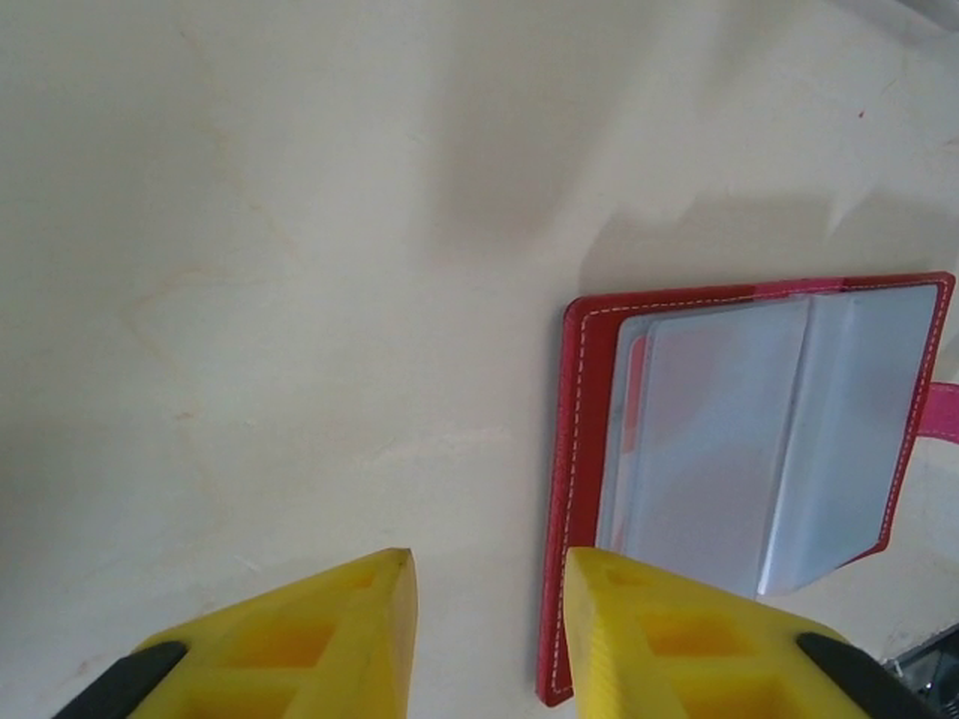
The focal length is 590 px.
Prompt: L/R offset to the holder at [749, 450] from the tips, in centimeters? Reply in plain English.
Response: Centering the tool tip on the holder at [749, 450] calls for a sideways translation of 6.9 cm to the right.

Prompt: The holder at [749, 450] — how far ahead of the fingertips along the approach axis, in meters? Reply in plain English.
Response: The fingertips would come level with the holder at [749, 450] after a forward move of 0.060 m.

